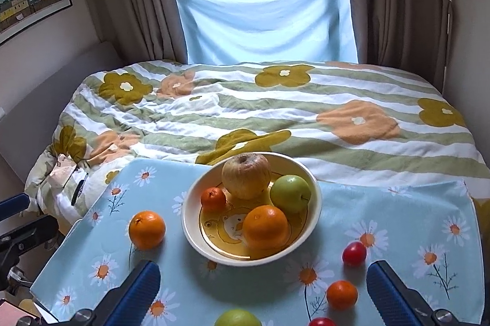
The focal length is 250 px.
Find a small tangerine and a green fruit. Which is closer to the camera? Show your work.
Small tangerine: at (213, 199), depth ≈ 35.5 cm
Green fruit: at (290, 193), depth ≈ 31.9 cm
Comparison: 31.9 < 35.5
Closer: green fruit
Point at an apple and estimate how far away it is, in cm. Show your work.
Location: (245, 175)
Opposite edges: (221, 176), (271, 176)
Apparent size = 271 - 221 = 50 px
True size ≈ 7.0 cm
Distance from the camera = focal length × true size / apparent size = 250 × 7.0 / 50 = 35.0 cm
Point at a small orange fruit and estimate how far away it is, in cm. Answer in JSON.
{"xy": [341, 295], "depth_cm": 24.4}
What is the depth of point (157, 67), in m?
1.312
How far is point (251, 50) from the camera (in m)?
1.406
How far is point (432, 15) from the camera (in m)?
0.801
